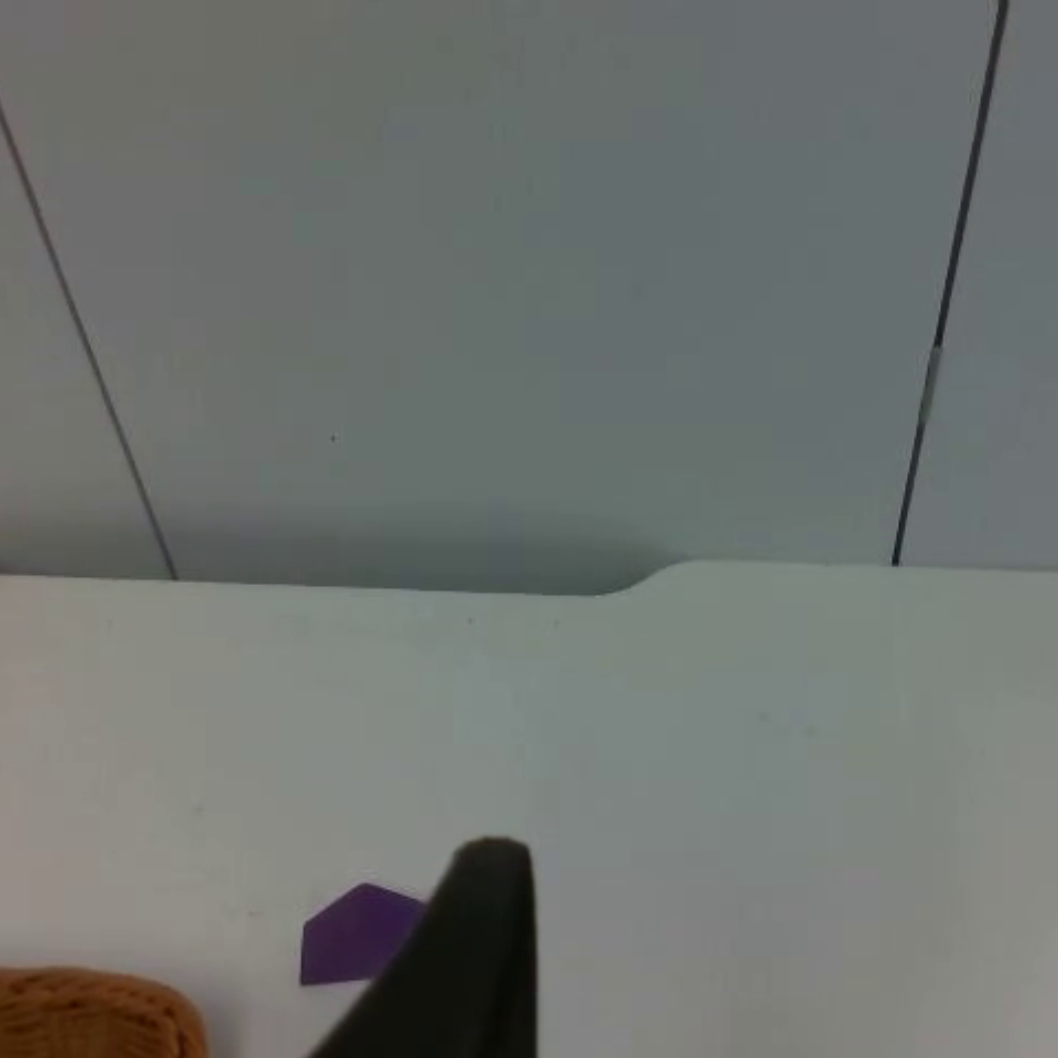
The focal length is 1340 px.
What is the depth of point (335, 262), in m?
0.618
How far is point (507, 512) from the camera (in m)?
0.725
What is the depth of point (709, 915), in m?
0.581
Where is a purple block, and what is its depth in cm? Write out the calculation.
Location: (361, 930)
Endpoints: (362, 884), (362, 979)
Size in the image = 979 - 884 = 95 px
Real size: about 4.3 cm
Depth = focal length * real size / size in the image = 1340 * 4.3 / 95 = 60.7 cm
